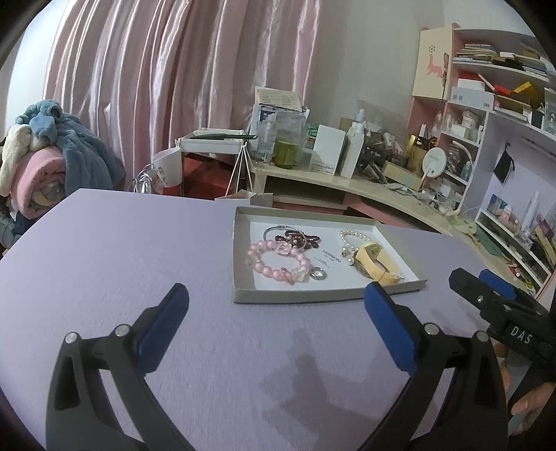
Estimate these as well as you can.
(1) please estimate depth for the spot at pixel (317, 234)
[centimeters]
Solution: 38.9
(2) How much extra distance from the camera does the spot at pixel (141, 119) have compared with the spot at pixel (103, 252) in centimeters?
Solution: 55.3
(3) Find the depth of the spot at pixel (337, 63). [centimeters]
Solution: 85.1
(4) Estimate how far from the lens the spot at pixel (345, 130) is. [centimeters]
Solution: 103.4
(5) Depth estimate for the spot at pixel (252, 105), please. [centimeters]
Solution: 92.2
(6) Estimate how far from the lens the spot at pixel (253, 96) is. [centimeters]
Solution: 90.2
